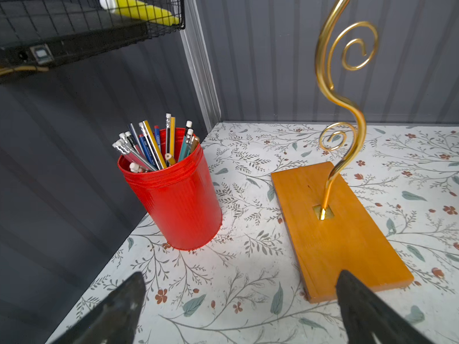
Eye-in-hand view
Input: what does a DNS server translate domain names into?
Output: IP addresses
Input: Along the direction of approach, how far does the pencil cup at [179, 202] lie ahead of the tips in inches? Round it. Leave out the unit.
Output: 6
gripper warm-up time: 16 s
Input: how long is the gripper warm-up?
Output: The gripper warm-up is 16 s.
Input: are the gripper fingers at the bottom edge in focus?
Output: No, they're dark and blurry.
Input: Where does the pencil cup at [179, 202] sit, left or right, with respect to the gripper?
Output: left
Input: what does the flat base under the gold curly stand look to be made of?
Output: wood, by the look of it
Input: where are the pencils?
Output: They're standing in the red cup.
